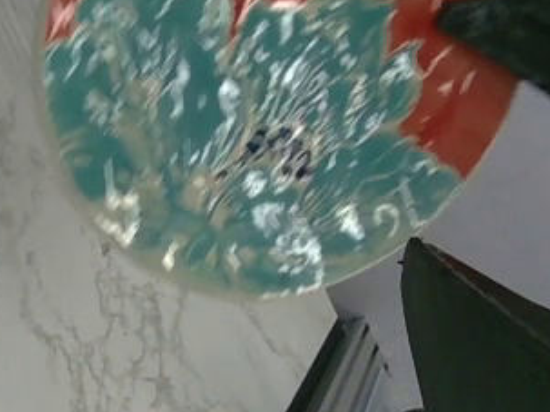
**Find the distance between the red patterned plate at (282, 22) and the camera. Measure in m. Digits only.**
0.283

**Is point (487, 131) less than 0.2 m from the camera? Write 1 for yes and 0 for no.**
0

